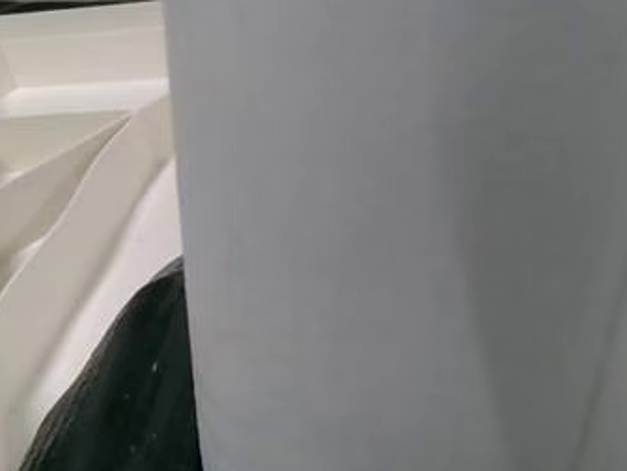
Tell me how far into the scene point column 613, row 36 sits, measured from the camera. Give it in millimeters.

Estimated at 47 mm.

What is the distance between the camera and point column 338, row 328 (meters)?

The camera is 0.052 m from point column 338, row 328.

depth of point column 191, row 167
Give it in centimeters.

Approximately 5.5 cm.

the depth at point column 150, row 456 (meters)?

Looks like 0.059 m.

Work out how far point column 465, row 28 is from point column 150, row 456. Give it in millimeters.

About 39 mm apart.

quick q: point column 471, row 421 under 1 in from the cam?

nope

